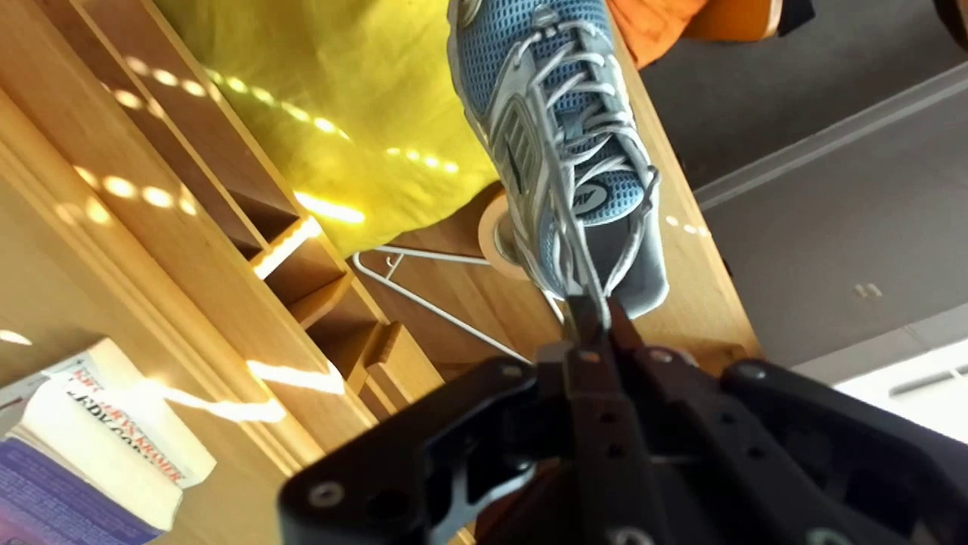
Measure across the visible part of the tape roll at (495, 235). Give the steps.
Physical size ≈ 9.4 cm
Edges: (488, 205), (508, 277)
Size in pixels = √((508 - 488)² + (277 - 205)²) = 75 px
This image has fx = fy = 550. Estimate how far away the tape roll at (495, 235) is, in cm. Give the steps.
Distance from the camera = focal length × physical size / size in pixels = 550 × 9.4 / 75 = 68.9 cm
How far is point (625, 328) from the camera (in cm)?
14.4
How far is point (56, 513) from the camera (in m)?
0.325
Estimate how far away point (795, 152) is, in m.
1.293
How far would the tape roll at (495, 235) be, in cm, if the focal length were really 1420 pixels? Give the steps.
Distance from the camera = focal length × physical size / size in pixels = 1420 × 9.4 / 75 = 178.0 cm
